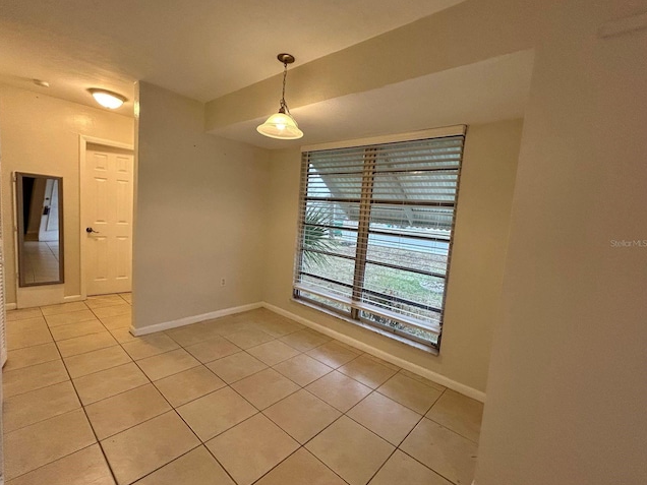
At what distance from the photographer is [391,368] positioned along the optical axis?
8.85 ft

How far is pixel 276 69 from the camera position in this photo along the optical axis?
2.31 metres

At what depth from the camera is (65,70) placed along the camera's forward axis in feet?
8.53

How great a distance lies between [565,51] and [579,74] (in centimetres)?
13

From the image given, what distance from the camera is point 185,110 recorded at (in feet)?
10.0

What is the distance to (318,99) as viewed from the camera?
2.09 meters

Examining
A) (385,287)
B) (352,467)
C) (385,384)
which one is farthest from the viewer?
(385,287)

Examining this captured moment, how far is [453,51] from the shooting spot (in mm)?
1496

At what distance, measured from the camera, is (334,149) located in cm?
327

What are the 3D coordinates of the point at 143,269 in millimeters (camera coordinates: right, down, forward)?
(-1887, 289, 2943)

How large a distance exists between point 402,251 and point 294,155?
6.26ft

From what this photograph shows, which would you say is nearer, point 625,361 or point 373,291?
point 625,361

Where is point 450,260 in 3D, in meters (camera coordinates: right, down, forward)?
(1.10, 0.16, 2.44)

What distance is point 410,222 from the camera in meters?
2.68

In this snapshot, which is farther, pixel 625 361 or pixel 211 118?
pixel 211 118

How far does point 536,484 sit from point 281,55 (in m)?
2.87

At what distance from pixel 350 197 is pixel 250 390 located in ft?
6.96

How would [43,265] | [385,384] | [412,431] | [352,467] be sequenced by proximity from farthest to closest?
[43,265]
[385,384]
[412,431]
[352,467]

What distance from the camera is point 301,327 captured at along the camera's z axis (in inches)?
137

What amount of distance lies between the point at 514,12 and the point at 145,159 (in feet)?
10.1

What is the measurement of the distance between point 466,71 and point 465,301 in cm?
172

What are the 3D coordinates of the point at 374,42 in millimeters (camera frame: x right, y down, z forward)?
(328, -1284, 1801)

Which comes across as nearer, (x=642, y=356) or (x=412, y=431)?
(x=642, y=356)
